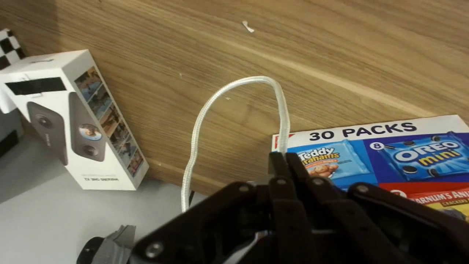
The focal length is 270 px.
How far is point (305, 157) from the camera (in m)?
0.350
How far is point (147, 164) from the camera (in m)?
0.501
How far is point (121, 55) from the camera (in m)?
0.369
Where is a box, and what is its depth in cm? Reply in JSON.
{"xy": [52, 83], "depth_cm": 34.1}
